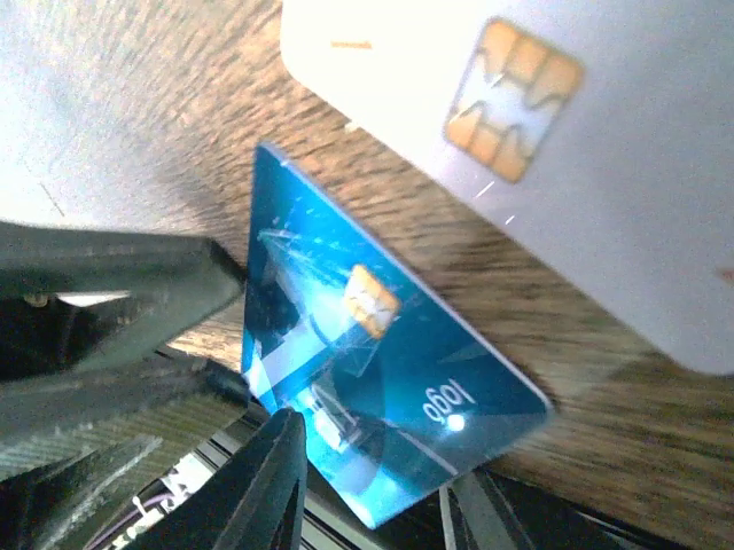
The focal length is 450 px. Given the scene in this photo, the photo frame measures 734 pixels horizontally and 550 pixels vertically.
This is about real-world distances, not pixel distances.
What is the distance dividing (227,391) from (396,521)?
7.0 cm

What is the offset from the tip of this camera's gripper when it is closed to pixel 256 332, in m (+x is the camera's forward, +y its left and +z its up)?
(0.004, 0.026, 0.022)

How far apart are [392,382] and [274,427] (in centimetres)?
2.6

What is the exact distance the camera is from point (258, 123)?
0.064 metres

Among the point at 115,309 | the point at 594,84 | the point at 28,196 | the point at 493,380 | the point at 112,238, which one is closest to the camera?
the point at 594,84

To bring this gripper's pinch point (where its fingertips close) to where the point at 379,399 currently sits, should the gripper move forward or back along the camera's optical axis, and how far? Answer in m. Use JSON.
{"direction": "back", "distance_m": 0.019}

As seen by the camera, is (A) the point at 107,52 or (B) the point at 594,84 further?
(A) the point at 107,52

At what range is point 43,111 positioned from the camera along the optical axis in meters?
0.143

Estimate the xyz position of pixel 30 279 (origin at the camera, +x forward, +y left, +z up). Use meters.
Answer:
(0.079, 0.059, -0.001)

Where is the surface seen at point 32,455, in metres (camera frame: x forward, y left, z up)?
(0.065, 0.049, -0.027)

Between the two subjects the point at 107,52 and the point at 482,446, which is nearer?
the point at 482,446

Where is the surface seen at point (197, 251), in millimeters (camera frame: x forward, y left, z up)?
(83, 31, 4)

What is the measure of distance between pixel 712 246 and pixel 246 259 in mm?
76

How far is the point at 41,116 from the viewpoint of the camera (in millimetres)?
148

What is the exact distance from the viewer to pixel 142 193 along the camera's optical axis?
114mm

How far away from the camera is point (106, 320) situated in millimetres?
106

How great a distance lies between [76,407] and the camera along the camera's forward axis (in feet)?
0.211

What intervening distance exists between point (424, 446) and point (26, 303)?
3.97 inches

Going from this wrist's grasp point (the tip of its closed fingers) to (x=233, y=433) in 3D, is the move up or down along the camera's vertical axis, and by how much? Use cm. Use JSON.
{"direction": "down", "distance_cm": 3.3}

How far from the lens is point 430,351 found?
2.42 inches

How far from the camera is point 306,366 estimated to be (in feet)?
0.294

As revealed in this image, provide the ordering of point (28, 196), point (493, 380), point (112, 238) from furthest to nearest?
point (28, 196) → point (112, 238) → point (493, 380)

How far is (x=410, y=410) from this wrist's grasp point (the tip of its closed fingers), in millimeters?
27

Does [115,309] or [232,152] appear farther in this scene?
[115,309]

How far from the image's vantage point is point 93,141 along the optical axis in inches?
4.78

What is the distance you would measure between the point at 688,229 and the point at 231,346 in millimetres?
114

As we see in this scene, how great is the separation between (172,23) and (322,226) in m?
0.038
